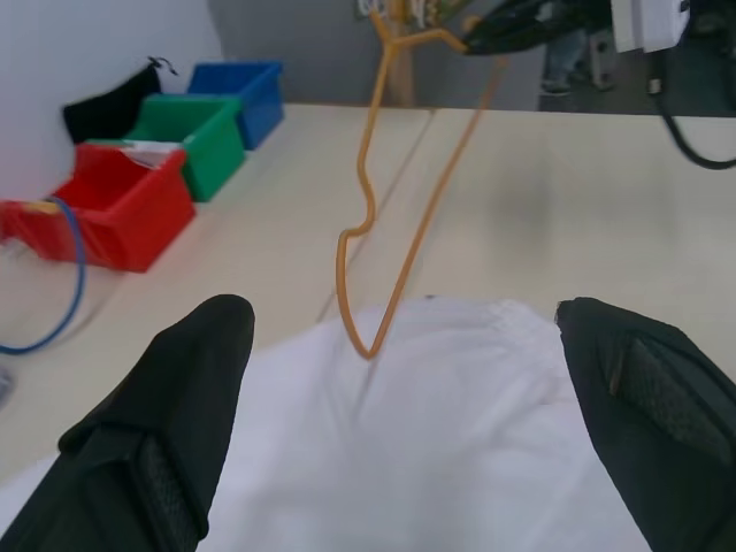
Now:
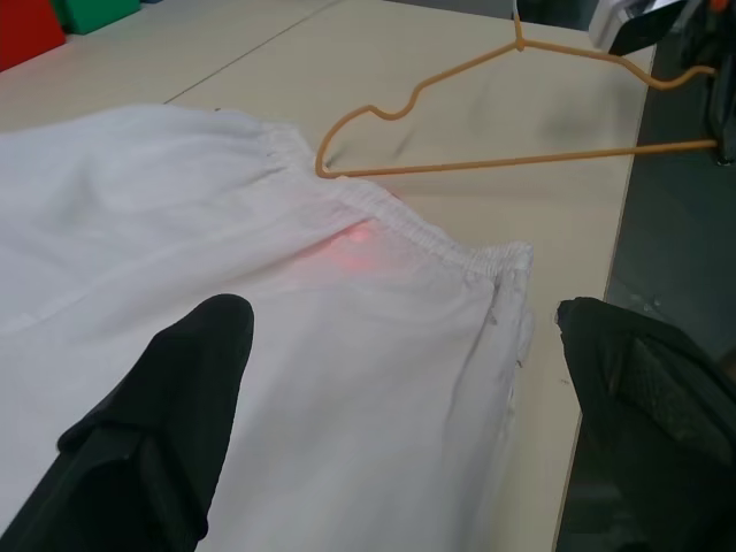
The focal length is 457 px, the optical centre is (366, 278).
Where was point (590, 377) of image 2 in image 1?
on the gripper
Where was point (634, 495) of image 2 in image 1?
on the gripper
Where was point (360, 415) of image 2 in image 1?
out of view
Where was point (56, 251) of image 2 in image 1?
[371, 521]
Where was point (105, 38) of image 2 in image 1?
[228, 202]
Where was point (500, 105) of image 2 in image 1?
[683, 228]
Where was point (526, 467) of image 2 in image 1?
out of view
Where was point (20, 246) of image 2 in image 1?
[327, 519]
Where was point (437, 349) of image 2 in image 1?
out of view
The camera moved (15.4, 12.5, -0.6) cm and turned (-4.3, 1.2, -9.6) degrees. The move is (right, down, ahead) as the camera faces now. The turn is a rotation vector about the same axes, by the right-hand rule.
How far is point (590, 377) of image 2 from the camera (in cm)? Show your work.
Same point in image 1: it moves with the camera, so can't triangulate
Depth ≈ 8.3 cm
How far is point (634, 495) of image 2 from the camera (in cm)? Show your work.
Same point in image 1: it moves with the camera, so can't triangulate
Depth ≈ 7.0 cm
